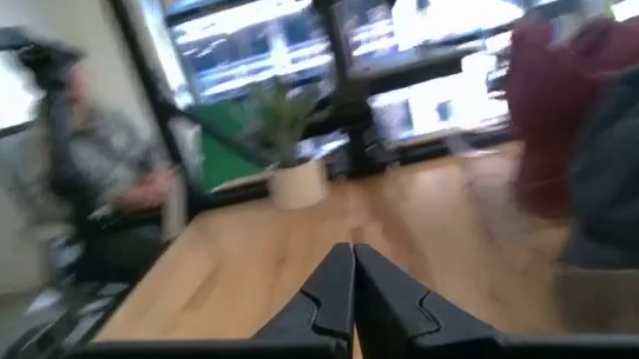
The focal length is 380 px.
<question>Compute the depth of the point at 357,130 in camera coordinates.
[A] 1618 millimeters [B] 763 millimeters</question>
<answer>B</answer>
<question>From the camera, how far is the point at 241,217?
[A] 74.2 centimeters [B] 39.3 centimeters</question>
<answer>A</answer>
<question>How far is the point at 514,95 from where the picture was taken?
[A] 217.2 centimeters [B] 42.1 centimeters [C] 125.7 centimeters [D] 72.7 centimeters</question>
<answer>B</answer>
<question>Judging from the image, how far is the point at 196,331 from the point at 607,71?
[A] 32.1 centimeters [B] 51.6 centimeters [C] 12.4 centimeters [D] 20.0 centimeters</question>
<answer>B</answer>
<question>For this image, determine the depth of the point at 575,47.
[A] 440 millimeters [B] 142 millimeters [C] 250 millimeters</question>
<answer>A</answer>
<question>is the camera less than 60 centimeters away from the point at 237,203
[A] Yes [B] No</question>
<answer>B</answer>
